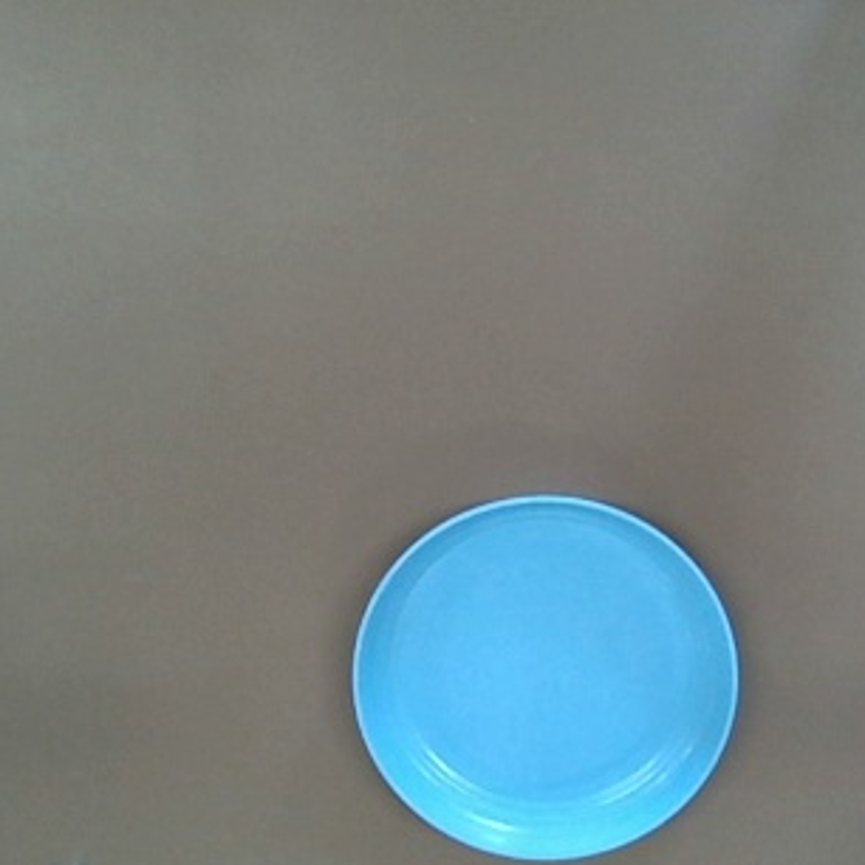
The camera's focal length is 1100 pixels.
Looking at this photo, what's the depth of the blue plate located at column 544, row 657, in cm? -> roughly 58.2 cm
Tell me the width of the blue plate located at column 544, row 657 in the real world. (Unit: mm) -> roughly 200 mm
